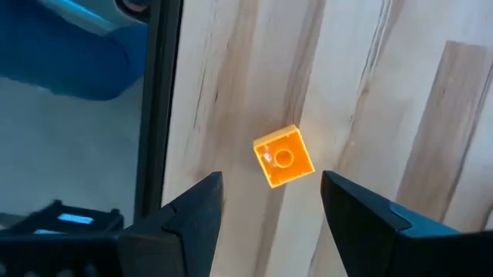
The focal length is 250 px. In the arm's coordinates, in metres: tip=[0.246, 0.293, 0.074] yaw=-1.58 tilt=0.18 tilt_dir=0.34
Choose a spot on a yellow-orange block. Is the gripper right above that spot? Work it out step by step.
Yellow-orange block: pixel (280, 148)
Where the gripper would land: (272, 151)
Error right in the picture ≈ 0.005 m
Error up in the picture ≈ 0.001 m
Picture right, in the arm's axes = (cos(yaw), sin(yaw)) = (cos(-1.58), sin(-1.58)) = (-0.009, -1.000)
Picture up, in the arm's axes = (-sin(yaw), cos(yaw)) = (1.000, -0.009)
Move = error right × picture right + error up × picture up = 0.005 × (-0.009, -1.000) + 0.001 × (1.000, -0.009) = (0.001, -0.005) m
New position = tip + move = (0.246, 0.293) + (0.001, -0.005) = (0.247, 0.288) m
Distance to move = √(0.001² + (-0.005)²) = 0.005 m
Lined up (within 0.02 m)? 0.005 < 0.02, so yes
